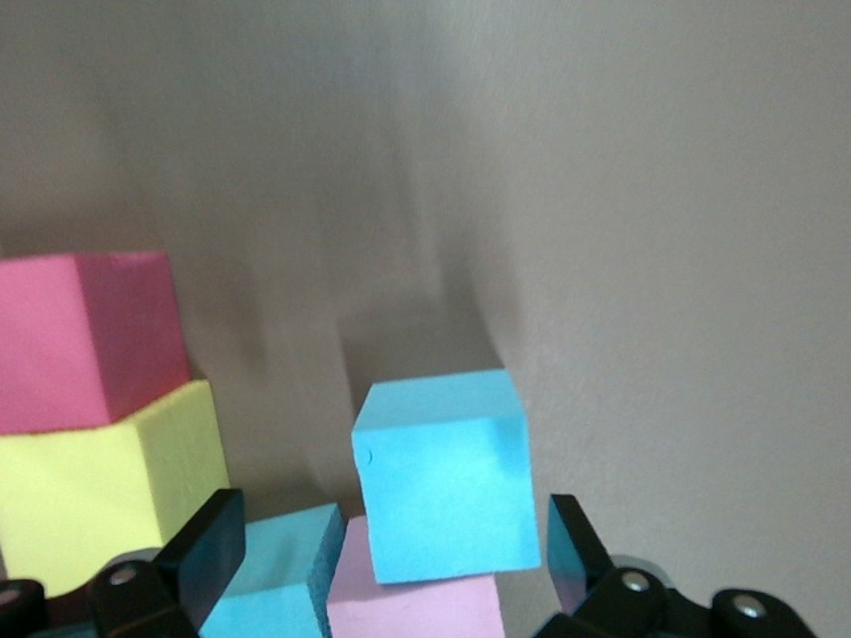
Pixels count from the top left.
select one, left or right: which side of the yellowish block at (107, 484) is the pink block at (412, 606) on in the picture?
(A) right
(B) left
A
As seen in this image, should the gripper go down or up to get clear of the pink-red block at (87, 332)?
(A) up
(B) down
B
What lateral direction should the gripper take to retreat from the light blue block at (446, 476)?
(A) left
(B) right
A
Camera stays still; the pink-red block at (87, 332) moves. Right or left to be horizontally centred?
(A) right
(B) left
A
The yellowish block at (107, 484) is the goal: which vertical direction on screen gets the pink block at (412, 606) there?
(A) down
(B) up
B
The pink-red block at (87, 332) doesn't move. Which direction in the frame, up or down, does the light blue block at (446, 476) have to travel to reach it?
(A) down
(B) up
B
